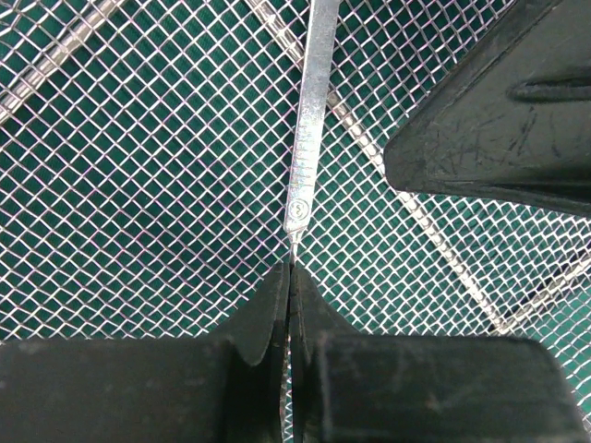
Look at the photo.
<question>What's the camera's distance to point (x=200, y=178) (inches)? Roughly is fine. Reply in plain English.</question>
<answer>The estimated depth of point (x=200, y=178) from the camera is 5 in.</answer>
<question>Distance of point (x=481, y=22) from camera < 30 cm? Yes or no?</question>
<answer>yes</answer>
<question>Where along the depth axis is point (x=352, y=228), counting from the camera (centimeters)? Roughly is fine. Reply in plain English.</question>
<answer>Measured from the camera, point (x=352, y=228) is 16 cm away.</answer>
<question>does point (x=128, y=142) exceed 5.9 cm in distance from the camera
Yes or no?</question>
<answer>yes</answer>
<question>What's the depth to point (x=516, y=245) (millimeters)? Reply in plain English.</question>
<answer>The z-distance from the camera to point (x=516, y=245) is 177 mm.</answer>
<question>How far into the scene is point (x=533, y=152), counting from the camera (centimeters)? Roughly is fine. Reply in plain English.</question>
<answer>Point (x=533, y=152) has a depth from the camera of 8 cm.</answer>
